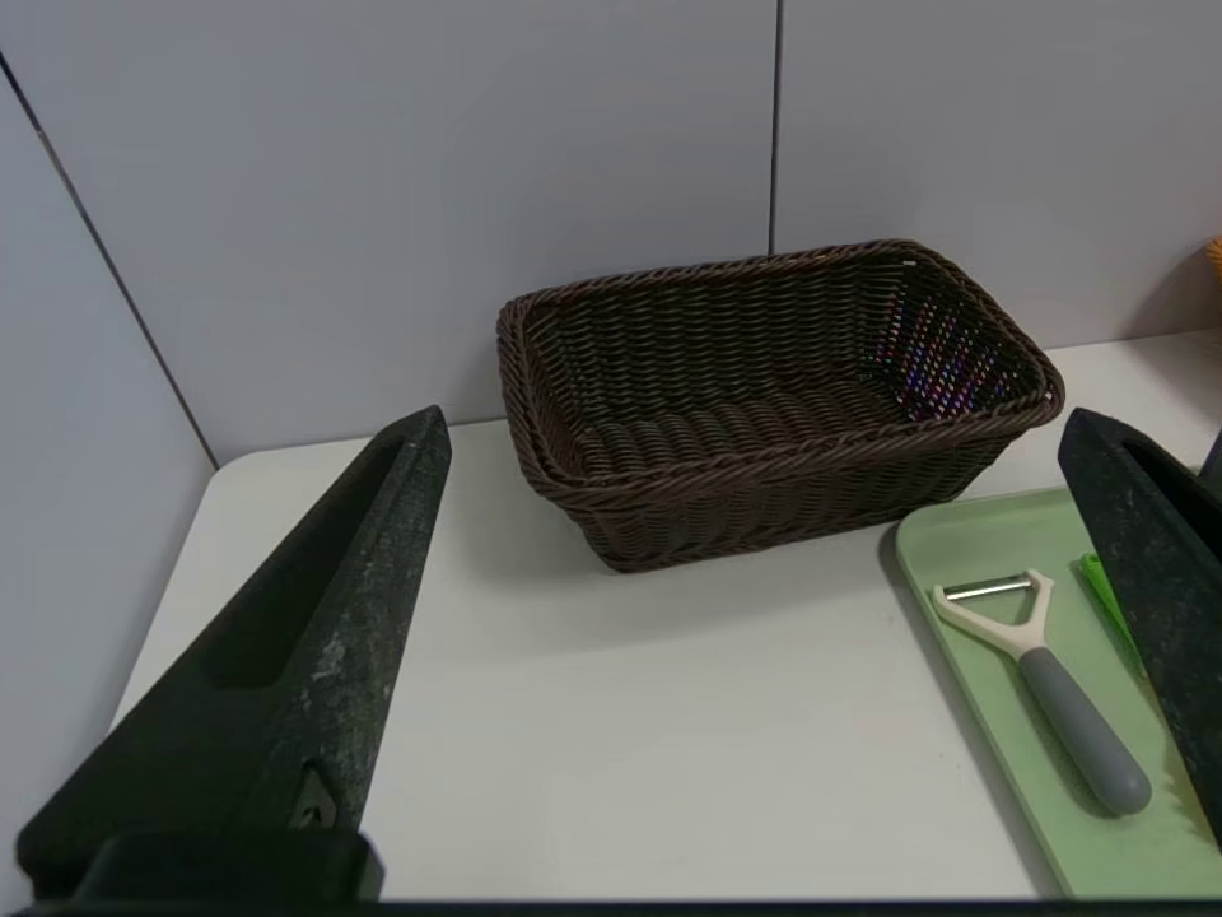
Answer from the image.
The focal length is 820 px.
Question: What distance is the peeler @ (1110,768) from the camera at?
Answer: roughly 14.0 inches

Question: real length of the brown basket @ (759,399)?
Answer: roughly 11.6 inches

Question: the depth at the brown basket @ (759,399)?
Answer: roughly 23.2 inches

